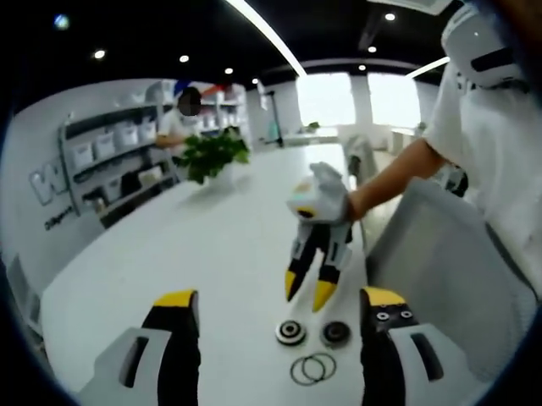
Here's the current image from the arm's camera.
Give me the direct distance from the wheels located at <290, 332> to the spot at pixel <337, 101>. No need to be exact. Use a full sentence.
The Euclidean distance from the wheels located at <290, 332> to the spot at pixel <337, 101> measures 5.2 metres.
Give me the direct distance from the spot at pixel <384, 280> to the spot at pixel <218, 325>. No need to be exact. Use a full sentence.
The Euclidean distance from the spot at pixel <384, 280> to the spot at pixel <218, 325> measures 0.3 metres.
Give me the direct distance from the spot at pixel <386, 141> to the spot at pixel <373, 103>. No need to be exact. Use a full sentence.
The Euclidean distance from the spot at pixel <386, 141> to the spot at pixel <373, 103> measures 1.1 metres.
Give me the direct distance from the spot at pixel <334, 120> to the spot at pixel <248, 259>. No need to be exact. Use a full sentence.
The Euclidean distance from the spot at pixel <334, 120> to the spot at pixel <248, 259> measures 4.9 metres.
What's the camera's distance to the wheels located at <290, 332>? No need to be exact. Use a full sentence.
Looking through the camera, the wheels located at <290, 332> are about 0.2 metres away.
